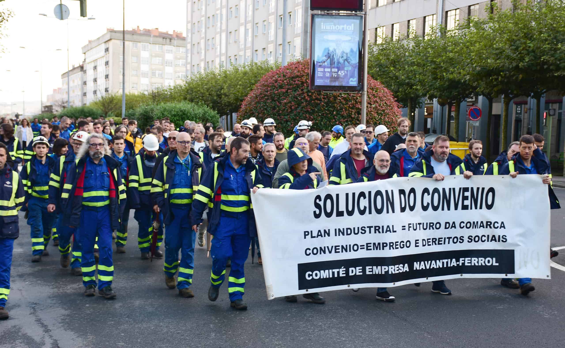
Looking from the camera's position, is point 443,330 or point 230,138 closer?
point 443,330

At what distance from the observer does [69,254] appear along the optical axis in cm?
916

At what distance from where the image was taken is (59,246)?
8398 mm

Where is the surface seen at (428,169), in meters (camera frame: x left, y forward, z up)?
(-1.73, 7.26, 0.05)

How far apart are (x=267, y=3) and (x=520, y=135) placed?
3715 cm

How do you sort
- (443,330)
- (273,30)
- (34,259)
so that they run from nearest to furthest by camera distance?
(443,330)
(34,259)
(273,30)

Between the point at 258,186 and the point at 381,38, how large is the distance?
35382 mm

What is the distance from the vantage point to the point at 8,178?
20.9 ft

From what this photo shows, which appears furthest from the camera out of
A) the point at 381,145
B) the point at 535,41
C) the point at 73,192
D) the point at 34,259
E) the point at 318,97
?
the point at 535,41

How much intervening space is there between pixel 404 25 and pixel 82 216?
139 ft

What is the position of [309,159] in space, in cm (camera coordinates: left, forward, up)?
(-31, 685, 16)

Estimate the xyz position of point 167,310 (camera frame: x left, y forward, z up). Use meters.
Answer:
(1.19, 6.37, -1.41)

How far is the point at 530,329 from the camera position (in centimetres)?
574

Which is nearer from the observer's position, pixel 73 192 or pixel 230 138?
pixel 73 192

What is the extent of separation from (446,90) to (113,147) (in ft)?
83.8

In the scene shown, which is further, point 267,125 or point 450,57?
point 450,57

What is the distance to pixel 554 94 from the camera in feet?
112

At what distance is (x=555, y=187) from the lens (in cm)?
2134

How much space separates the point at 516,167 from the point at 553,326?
8.00ft

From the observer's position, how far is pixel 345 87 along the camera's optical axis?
51.1 feet

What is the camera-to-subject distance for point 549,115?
3180 cm

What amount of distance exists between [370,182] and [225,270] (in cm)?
184

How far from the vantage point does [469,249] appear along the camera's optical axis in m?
6.94
